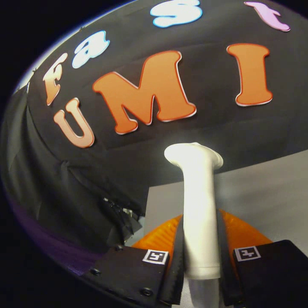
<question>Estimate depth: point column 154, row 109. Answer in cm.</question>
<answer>51.7 cm.</answer>
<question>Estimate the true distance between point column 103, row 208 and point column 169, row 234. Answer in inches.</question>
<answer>It's about 43.2 in.</answer>
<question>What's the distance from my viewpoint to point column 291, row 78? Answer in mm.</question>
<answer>Somewhere near 267 mm.</answer>
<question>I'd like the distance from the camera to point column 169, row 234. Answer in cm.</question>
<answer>Approximately 9.5 cm.</answer>
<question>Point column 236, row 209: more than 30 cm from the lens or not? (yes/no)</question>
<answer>No.</answer>
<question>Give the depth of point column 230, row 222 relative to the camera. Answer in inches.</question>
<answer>Depth: 3.8 in.</answer>
